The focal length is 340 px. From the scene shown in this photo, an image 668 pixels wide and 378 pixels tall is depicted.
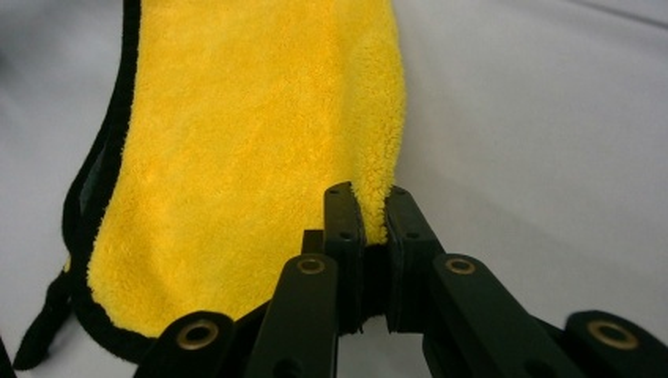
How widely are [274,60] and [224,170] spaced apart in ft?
0.219

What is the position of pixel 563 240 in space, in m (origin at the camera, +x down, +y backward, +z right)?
(0.018, -0.120, 0.081)

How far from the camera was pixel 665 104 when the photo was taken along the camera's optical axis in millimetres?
132

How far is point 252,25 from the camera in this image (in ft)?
0.634

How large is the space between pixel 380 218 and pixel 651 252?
97 millimetres

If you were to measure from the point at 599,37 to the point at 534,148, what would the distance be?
0.066m

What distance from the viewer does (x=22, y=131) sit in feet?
0.704

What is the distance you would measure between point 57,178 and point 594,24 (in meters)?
0.284

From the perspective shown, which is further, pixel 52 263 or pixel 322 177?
pixel 52 263

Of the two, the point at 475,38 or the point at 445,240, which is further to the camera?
the point at 475,38

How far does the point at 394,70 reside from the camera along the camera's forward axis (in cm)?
12.8

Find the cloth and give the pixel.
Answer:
(238, 142)

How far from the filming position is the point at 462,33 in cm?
16.9

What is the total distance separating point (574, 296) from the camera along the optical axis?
11.3 cm

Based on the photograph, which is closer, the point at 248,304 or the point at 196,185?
the point at 248,304

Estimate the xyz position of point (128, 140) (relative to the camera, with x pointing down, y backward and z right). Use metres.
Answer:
(-0.024, -0.174, -0.105)

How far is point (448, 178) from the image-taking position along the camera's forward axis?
140 millimetres

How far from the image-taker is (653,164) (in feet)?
0.408
